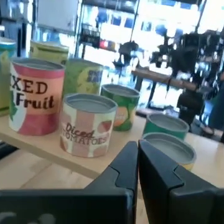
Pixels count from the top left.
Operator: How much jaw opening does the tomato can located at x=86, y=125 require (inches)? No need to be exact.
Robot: That'd be about 2in.
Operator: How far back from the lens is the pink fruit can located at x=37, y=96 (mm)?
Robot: The pink fruit can located at x=37, y=96 sits about 234mm away.
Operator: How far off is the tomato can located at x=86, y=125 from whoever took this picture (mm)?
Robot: The tomato can located at x=86, y=125 sits about 217mm away.
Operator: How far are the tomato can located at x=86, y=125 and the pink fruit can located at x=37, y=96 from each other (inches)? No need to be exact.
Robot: That's roughly 3in.
